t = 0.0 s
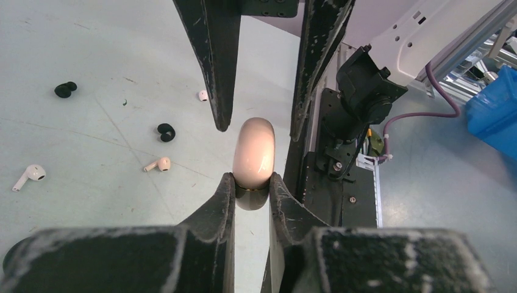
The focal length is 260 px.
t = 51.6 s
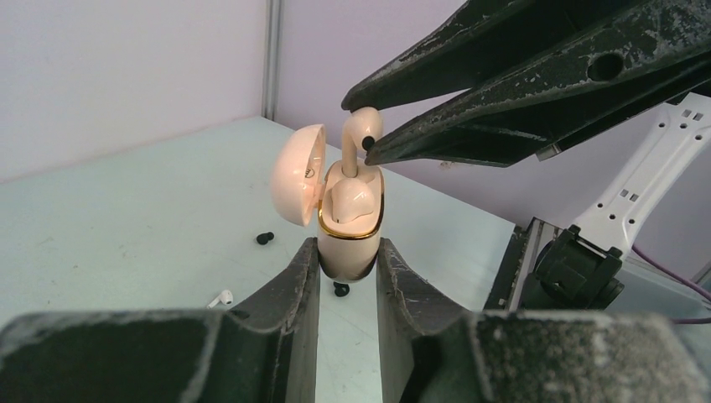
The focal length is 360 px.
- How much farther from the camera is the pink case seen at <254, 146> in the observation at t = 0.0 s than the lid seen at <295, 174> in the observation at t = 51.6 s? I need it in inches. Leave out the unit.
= 1.0
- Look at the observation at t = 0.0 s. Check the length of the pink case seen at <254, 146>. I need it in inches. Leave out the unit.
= 2.1
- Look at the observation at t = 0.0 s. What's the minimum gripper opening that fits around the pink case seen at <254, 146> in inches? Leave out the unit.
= 0.9
